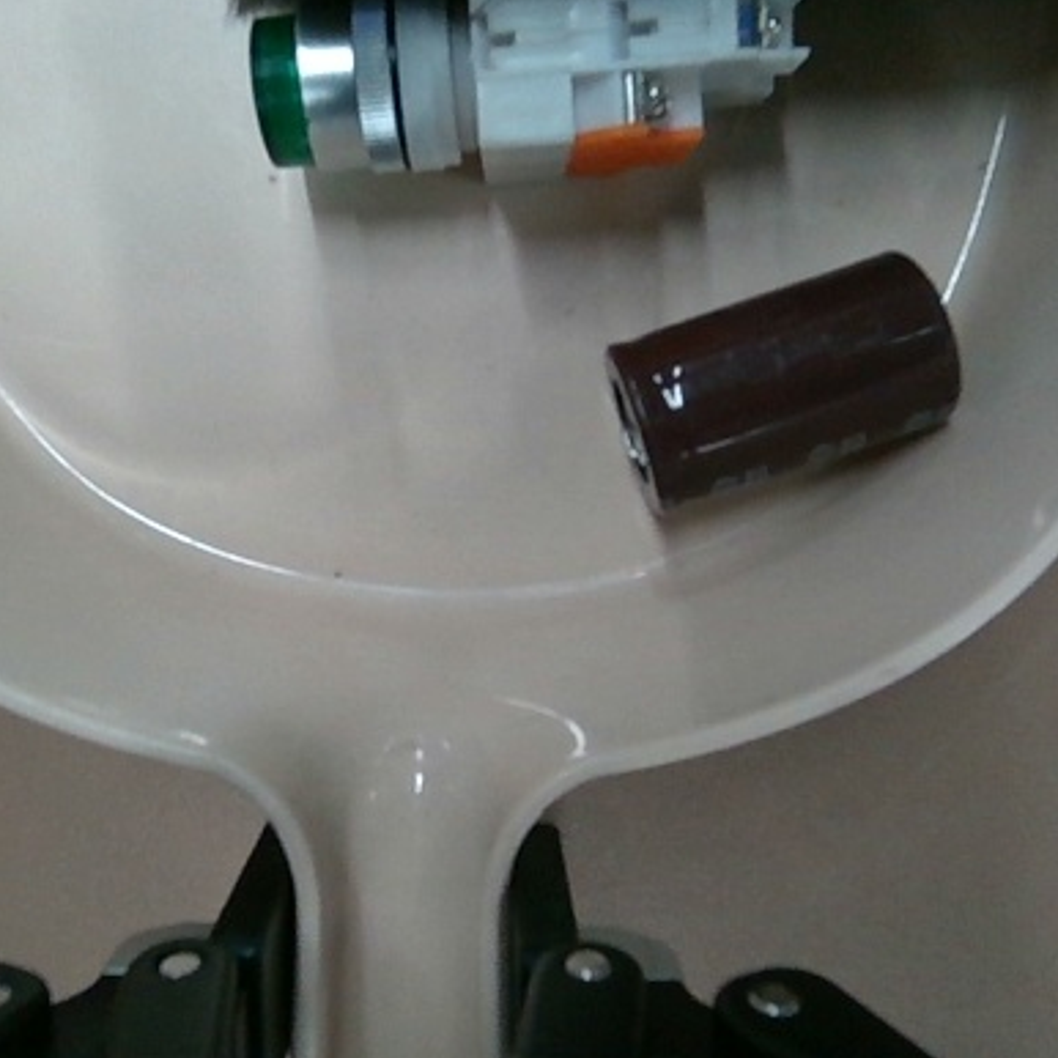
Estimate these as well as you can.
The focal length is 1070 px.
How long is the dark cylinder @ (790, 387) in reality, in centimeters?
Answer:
6.0 cm.
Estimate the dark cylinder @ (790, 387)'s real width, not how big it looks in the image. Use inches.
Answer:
1.3 in.
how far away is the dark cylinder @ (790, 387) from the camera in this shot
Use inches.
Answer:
7.4 in.
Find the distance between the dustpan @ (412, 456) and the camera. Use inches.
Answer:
8.5 in.
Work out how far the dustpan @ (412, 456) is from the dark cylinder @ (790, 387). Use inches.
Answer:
2.9 in.
